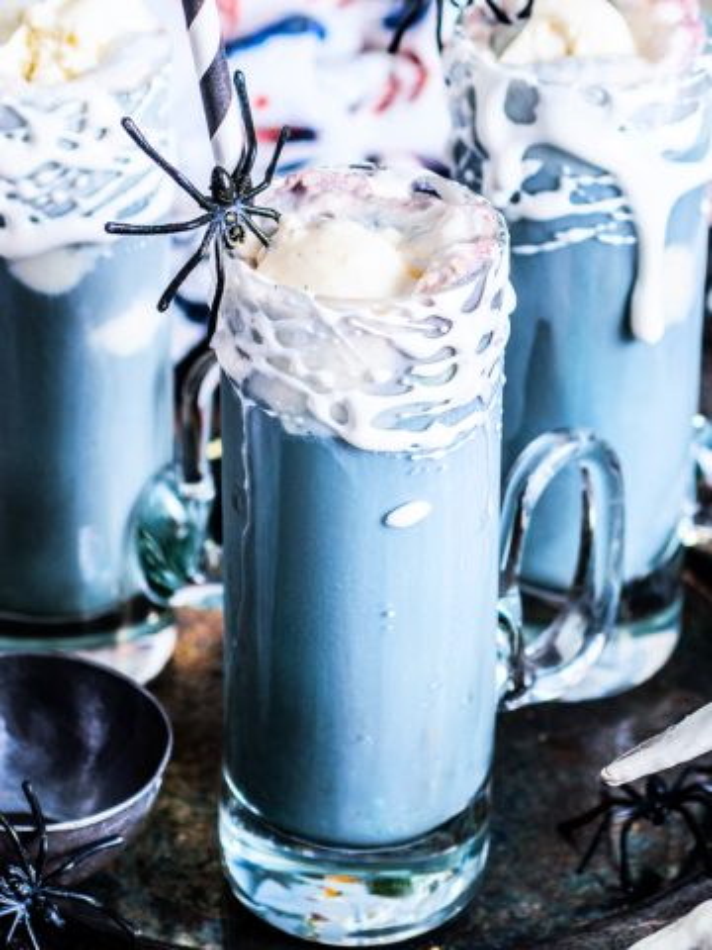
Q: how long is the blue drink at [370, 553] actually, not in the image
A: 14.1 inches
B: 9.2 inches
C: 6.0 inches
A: C
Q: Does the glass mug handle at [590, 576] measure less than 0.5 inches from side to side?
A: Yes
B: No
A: B
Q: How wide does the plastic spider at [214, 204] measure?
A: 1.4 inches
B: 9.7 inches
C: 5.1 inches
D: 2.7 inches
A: A
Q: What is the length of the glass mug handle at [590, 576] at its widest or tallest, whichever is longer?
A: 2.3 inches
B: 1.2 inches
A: A
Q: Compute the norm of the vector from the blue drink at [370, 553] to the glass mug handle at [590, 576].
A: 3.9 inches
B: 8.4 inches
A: A
